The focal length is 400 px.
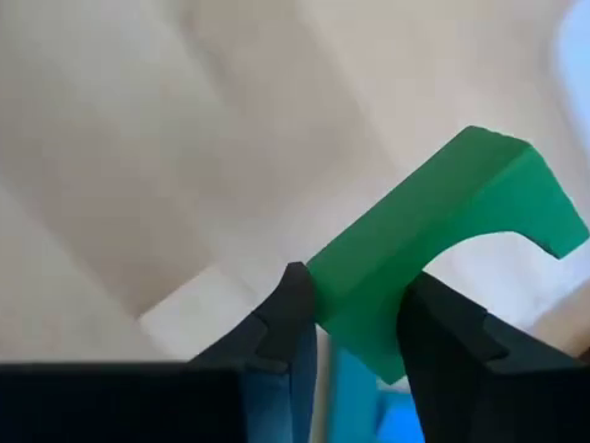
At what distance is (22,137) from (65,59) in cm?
3.5

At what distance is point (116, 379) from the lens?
0.04m

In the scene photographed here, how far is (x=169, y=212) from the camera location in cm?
17.9

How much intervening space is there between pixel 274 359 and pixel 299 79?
0.14 meters

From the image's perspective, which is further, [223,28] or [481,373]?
[223,28]

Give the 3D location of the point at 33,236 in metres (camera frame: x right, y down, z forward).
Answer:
(-0.108, 0.006, 0.172)

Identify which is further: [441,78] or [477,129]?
[441,78]

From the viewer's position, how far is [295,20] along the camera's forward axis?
17.0 centimetres

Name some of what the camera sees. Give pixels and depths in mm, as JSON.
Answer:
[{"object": "green arch", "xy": [446, 246], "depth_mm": 86}]

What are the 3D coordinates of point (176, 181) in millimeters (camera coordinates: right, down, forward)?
(-51, -17, 176)

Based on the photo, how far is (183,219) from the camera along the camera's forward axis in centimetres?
18.1

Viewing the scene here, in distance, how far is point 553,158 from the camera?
204 mm

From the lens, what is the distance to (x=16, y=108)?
161mm

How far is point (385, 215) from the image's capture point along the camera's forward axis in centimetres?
9.7

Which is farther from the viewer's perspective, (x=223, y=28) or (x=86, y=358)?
(x=86, y=358)

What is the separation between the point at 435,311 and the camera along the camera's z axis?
0.07m

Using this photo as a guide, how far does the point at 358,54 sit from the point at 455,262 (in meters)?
0.12
